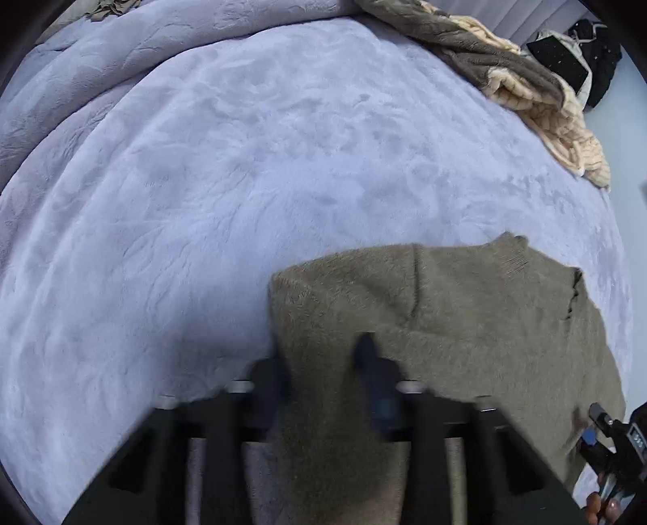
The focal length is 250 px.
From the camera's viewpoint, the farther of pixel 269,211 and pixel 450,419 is pixel 269,211.
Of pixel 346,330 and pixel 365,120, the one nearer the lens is pixel 346,330.
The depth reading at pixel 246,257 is 117 mm.
